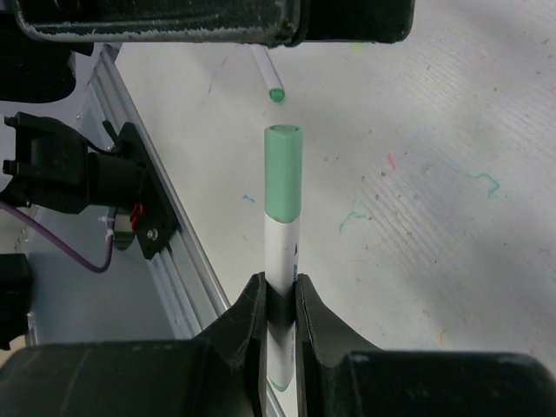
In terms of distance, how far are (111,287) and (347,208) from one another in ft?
1.29

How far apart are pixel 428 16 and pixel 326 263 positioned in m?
0.18

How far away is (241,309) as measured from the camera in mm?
102

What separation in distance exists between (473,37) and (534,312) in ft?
0.53

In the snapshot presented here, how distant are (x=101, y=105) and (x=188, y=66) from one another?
251 millimetres

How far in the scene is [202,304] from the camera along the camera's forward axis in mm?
348

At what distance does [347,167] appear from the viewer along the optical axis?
0.26 meters

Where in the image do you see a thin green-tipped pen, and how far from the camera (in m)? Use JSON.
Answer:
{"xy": [267, 73], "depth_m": 0.312}

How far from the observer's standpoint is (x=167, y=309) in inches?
15.34

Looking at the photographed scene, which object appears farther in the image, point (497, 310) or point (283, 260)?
point (497, 310)

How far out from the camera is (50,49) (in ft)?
0.57

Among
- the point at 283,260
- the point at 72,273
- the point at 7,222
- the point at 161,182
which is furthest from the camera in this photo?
the point at 7,222

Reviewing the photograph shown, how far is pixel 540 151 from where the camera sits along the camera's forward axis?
17.9 centimetres

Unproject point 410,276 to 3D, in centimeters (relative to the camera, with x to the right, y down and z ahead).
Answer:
(8.0, 4.0, 21.8)

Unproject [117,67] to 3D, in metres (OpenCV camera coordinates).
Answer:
(-0.268, -0.235, 0.542)

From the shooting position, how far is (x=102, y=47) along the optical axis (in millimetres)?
575

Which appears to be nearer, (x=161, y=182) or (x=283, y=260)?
(x=283, y=260)

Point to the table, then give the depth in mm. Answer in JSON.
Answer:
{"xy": [451, 174], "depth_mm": 207}

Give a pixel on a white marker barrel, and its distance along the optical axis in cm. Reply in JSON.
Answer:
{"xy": [279, 251], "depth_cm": 12.0}

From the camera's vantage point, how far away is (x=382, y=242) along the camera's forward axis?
232 mm
